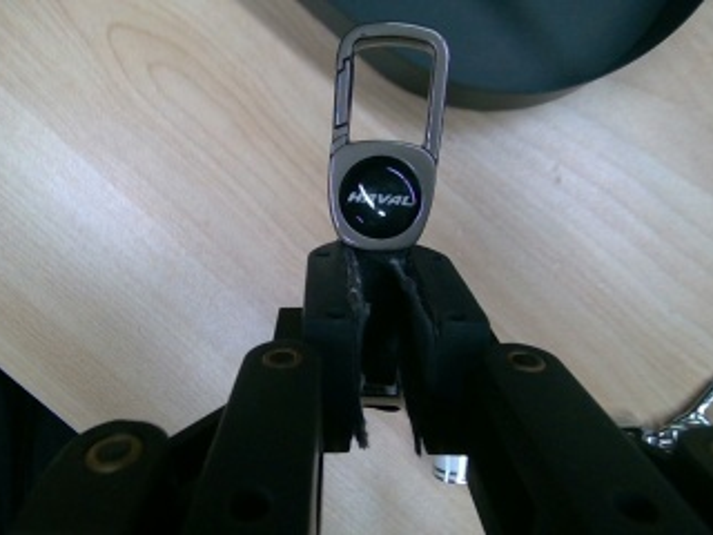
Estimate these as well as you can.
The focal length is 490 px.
Tell me the distance from the viewpoint to point column 462, row 50. Reply in plain English.
=> Roughly 191 mm from the viewpoint.
What's the camera depth reading for the keychain near column 382, row 192? Reply in plain English.
=> 79 mm, roughly.
camera to point column 587, row 357 distance pls
Reply in plain English.
=> That's 208 mm.
From this vantage point, how far off is point column 642, row 295? Reply in plain English.
=> About 206 mm from the camera.
Depth to point column 161, row 324, please. Reply in plain English.
=> About 198 mm from the camera.
Estimate depth: point column 477, row 108. Reply in plain English.
=> Estimated at 191 mm.
